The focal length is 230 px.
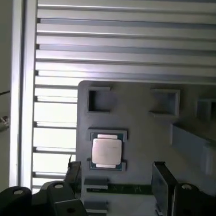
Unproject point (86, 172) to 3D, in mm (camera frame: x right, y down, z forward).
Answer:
(-33, 97, 345)

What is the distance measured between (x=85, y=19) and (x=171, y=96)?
17.1 centimetres

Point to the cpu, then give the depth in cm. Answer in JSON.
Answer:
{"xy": [106, 152], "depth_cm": 33.0}

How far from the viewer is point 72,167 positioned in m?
0.144

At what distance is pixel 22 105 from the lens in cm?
34.7

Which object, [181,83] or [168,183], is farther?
[181,83]

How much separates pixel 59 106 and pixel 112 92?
84 millimetres

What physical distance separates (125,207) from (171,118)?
15.4 centimetres

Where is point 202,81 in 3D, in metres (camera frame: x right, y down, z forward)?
(0.144, -0.041, 0.347)

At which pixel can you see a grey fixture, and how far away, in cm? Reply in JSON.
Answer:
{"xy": [140, 132], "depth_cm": 34.4}

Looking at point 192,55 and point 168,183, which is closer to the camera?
point 168,183

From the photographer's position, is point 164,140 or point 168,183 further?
point 164,140

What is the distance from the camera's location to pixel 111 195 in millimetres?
350

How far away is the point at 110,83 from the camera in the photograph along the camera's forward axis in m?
0.339

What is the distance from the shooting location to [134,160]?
1.139ft

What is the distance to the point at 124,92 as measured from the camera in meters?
0.339

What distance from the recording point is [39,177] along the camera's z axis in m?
0.354

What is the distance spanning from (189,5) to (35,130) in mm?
302

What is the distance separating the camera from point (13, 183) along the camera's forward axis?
0.350 metres
